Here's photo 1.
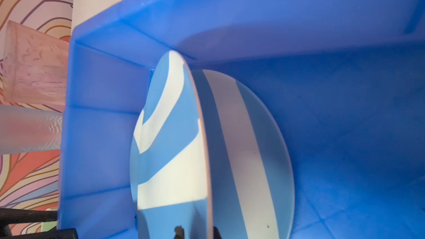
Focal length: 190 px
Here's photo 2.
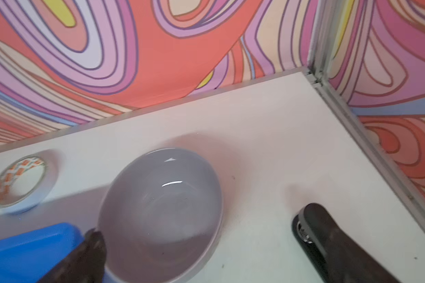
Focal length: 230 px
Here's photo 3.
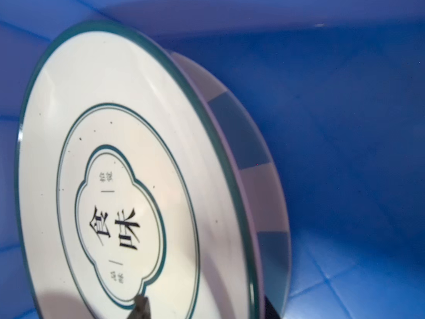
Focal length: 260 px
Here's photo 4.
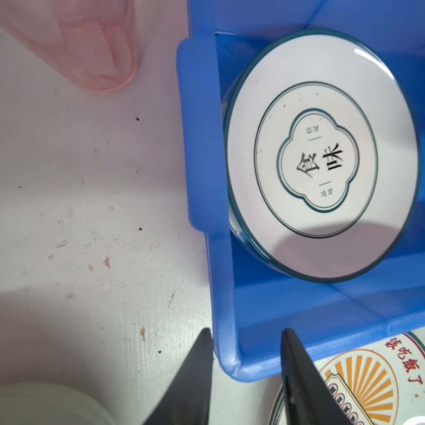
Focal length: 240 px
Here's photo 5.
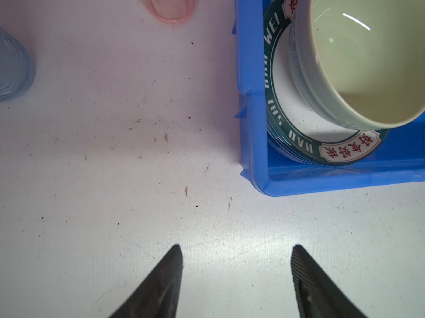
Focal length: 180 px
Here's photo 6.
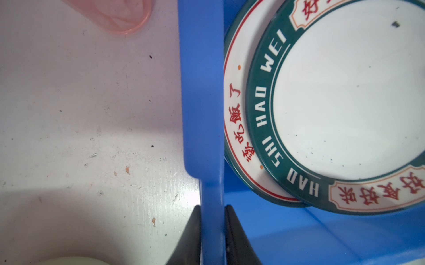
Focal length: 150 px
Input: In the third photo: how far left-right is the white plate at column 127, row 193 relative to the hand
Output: 3.7 centimeters left.
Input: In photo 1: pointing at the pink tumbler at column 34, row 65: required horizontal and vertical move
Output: 16.9 centimeters left, then 5.5 centimeters up.
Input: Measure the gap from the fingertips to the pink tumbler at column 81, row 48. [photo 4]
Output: Approximately 16.1 centimeters.
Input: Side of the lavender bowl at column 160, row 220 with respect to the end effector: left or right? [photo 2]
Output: Left.
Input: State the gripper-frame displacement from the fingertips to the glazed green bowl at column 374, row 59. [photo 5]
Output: 16.1 centimeters right, then 8.5 centimeters up, then 16.8 centimeters forward.
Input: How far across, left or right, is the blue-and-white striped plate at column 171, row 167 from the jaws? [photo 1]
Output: 1.5 centimeters left.
